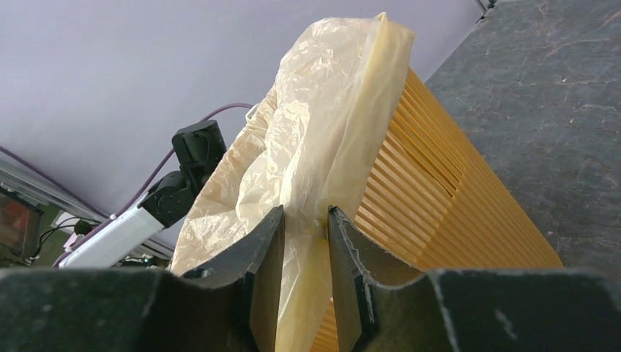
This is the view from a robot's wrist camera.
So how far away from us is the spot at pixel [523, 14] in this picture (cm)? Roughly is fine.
Around 58 centimeters.
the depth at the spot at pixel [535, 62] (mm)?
Around 491 millimeters.
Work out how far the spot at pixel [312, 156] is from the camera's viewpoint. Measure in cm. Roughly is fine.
Around 15 centimeters.
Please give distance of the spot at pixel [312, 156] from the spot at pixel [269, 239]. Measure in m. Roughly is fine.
Around 0.06 meters.
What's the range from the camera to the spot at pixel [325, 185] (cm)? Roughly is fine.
Around 15 centimeters.
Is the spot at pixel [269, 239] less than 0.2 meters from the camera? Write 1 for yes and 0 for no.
1
